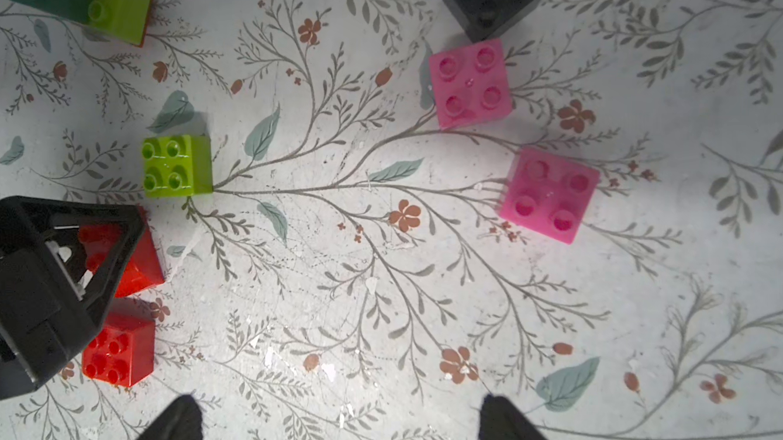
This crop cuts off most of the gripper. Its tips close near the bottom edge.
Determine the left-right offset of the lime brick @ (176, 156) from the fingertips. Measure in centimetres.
left by 9.2 centimetres
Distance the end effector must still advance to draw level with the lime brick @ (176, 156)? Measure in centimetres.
13.6 centimetres
